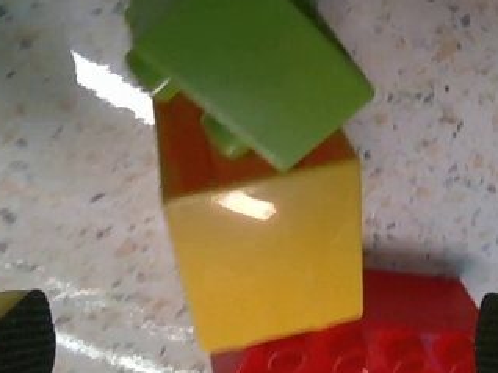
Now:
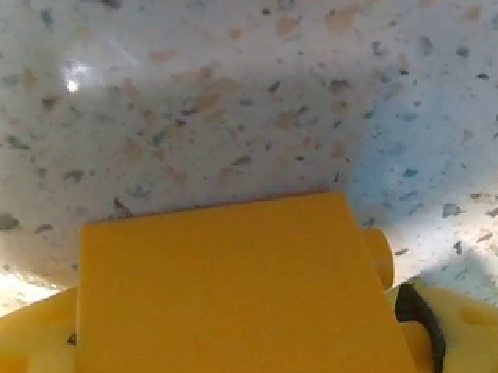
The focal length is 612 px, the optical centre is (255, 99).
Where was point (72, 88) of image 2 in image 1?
out of view
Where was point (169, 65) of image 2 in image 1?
out of view
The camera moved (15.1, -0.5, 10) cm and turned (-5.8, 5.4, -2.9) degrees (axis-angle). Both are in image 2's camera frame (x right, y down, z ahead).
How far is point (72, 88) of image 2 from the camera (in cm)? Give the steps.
In image 1: out of view, so can't triangulate
Depth ~ 7.1 cm
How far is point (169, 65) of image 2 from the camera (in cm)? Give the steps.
In image 1: out of view, so can't triangulate
Depth ~ 7.2 cm
